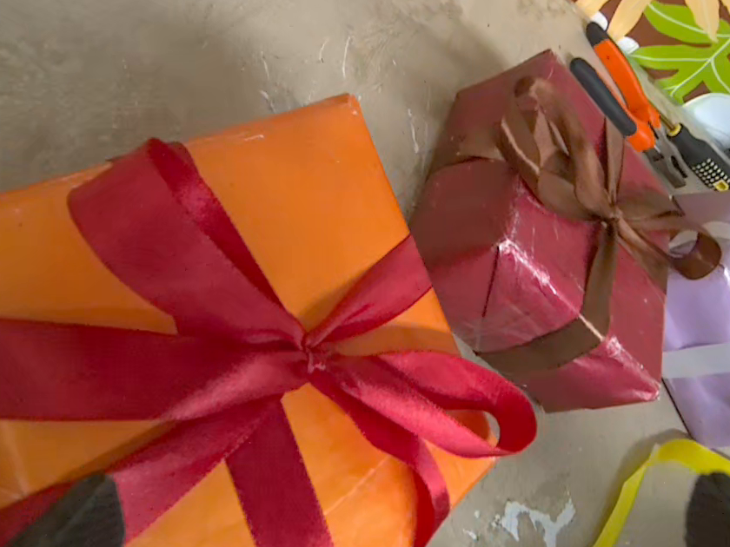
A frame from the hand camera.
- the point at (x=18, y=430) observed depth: 13.8 centimetres.
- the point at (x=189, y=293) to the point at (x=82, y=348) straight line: 2.6 centimetres.
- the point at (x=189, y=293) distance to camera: 15.5 centimetres.
